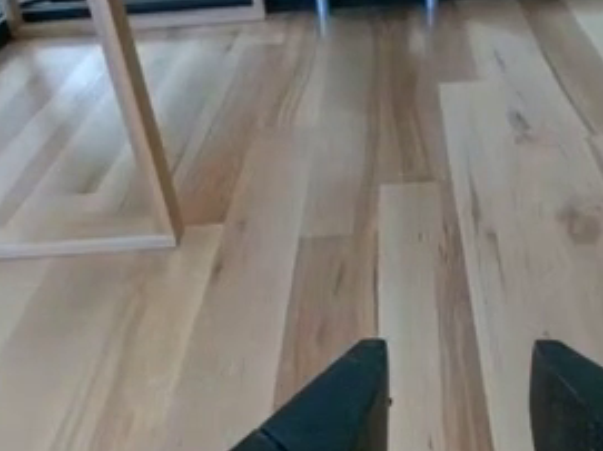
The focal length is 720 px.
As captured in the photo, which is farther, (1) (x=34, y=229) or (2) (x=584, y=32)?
(2) (x=584, y=32)

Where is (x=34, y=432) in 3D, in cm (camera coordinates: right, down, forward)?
(-10.9, 8.6, 31.3)

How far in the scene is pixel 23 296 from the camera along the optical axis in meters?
0.40

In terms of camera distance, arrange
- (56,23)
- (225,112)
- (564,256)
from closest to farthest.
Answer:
(564,256)
(225,112)
(56,23)

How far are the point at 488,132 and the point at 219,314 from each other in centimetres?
22.9

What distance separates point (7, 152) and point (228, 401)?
321 millimetres

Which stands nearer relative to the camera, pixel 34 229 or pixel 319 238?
pixel 319 238

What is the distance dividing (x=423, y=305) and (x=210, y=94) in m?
0.31

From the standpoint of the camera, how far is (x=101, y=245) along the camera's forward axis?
1.372ft

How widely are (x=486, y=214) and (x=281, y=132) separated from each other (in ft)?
0.58

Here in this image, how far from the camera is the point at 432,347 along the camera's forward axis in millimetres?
314

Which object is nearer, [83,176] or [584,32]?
[83,176]

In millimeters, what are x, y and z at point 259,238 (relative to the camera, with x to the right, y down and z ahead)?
(-22, 8, 407)

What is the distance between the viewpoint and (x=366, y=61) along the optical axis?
605 mm

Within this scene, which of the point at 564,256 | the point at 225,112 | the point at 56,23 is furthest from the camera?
the point at 56,23

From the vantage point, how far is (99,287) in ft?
1.28

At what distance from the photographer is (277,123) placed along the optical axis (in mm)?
528

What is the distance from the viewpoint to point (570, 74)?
1.748ft

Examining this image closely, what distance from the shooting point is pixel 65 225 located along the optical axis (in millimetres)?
448

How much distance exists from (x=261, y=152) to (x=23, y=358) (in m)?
0.21

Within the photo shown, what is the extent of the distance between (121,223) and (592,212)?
26.9 cm

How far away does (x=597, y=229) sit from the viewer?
1.204ft

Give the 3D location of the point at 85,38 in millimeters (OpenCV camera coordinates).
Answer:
(-206, -181, 741)
